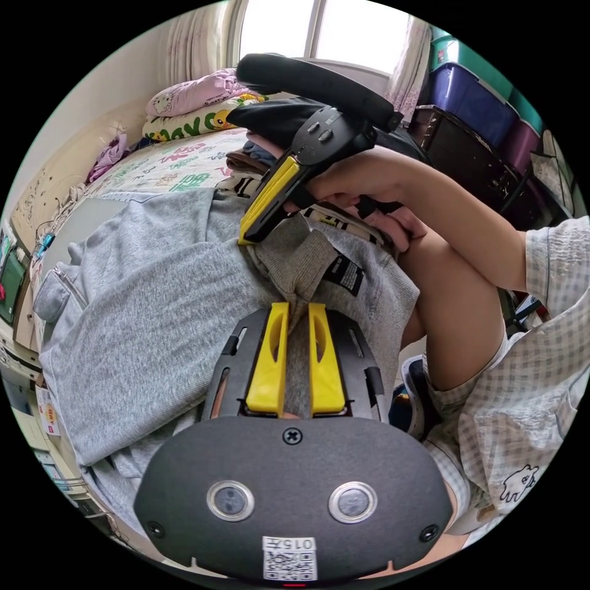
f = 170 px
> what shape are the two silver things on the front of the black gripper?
round, like buttons
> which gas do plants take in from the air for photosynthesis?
carbon dioxide
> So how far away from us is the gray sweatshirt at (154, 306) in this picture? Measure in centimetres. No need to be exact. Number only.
18
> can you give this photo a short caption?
handling clothes with two handheld grippers
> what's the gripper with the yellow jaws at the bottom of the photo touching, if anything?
it looks like it's at the edge of a grey piece of clothing.
